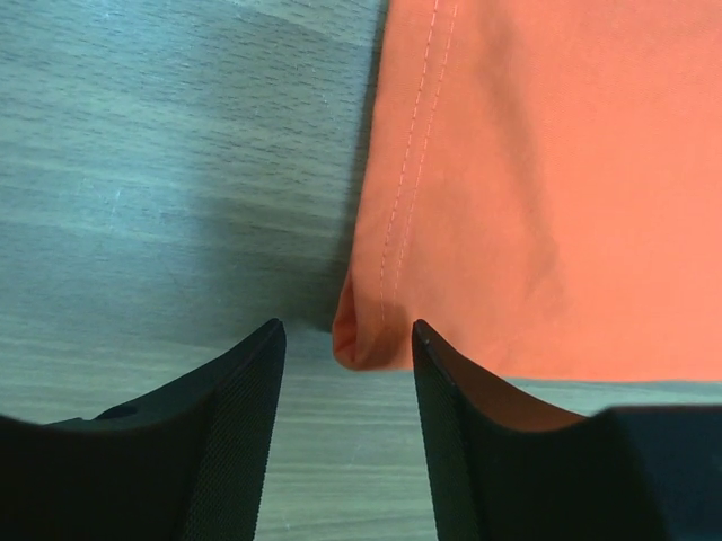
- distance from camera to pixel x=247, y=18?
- 4.5 in
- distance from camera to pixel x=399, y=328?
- 6.3 in
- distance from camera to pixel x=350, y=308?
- 6.0 in
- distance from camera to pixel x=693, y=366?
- 8.2 in
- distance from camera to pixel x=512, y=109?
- 5.4 in
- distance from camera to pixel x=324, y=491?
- 7.8 in
